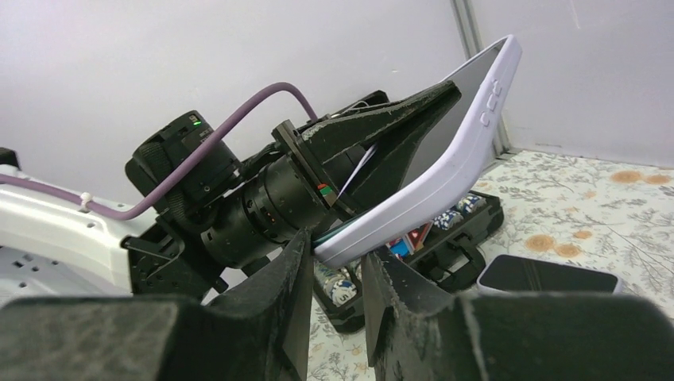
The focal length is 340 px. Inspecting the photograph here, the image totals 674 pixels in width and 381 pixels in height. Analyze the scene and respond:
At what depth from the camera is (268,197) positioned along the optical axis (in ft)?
0.751

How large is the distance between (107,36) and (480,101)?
658 millimetres

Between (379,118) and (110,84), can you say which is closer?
(379,118)

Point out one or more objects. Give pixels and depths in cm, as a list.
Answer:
- lavender phone case [445, 171]: 9.4 cm

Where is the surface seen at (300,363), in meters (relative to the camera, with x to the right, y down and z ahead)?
(-0.011, 0.047, 0.095)

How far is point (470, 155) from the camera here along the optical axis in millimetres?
97

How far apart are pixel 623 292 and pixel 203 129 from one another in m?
0.468

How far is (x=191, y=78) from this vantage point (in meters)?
0.611

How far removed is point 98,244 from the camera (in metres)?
0.270

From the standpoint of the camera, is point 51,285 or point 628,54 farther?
point 628,54

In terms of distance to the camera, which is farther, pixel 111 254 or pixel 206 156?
pixel 111 254

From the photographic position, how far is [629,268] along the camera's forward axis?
0.407 metres

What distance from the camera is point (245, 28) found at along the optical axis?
622mm

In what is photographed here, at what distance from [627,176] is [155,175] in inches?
26.50

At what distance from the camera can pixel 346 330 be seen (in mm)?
490

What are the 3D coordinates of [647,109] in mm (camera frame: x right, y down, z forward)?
(482, -133, 533)

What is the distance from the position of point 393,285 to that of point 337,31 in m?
0.686

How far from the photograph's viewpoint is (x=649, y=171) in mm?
539
